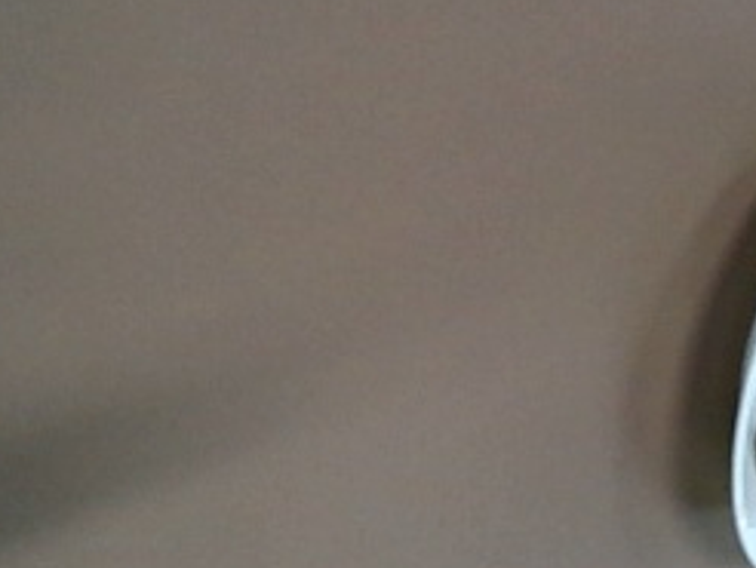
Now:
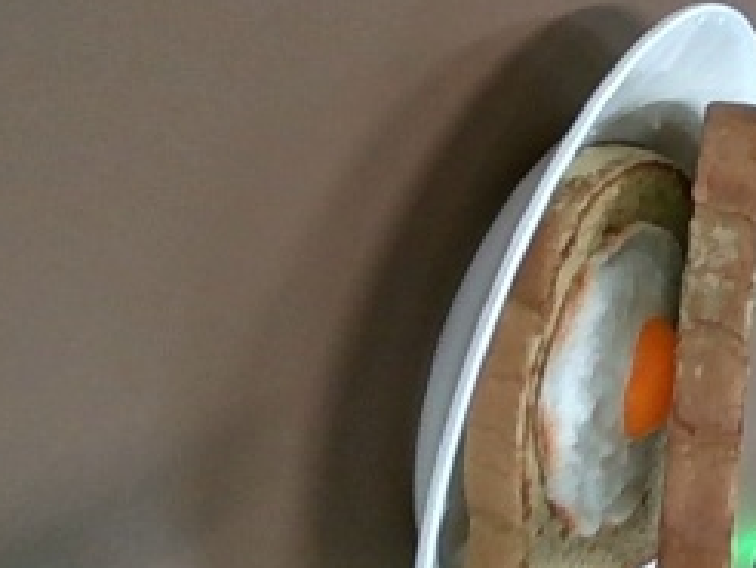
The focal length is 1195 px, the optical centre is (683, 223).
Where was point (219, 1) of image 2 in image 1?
[653, 127]
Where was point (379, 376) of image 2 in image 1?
[722, 328]
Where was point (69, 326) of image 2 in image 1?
[583, 278]
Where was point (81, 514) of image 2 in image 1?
[581, 370]
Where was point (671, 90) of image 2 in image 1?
out of view
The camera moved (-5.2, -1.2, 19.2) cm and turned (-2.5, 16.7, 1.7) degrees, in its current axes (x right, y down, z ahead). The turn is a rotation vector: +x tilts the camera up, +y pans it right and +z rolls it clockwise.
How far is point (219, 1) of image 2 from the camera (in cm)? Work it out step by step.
Same point in image 1: (653, 127)
Lens distortion: small
Without the rotation = (653, 127) rotated by (2.5, -16.7, -1.7) degrees = (287, 74)
Disparity in y = 74 - 1 = 73 px
Pixels from centre = 74 - 223 = -149 px
Depth = (focal length * move down - pixels from centre * move ahead) / disparity = (1195 * (-1.2) - (-149) * 19.2) / 73 = (-1434 - (-2860.8)) / 73 = 1426.8 / 73 = 19.5 cm
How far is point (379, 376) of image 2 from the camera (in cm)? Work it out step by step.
Same point in image 1: (722, 328)
Lens distortion: small
Without the rotation = (722, 328) rotated by (2.5, -16.7, -1.7) degrees = (369, 282)
Disparity in y = 282 - 376 = -94 px
Pixels from centre = 282 - 223 = 59 px
Depth = (focal length * move down - pixels from centre * move ahead) / disparity = (1195 * (-1.2) - 59 * 19.2) / (-94) = (-1434 - 1132.8) / (-94) = -2566.8 / (-94) = 27.3 cm
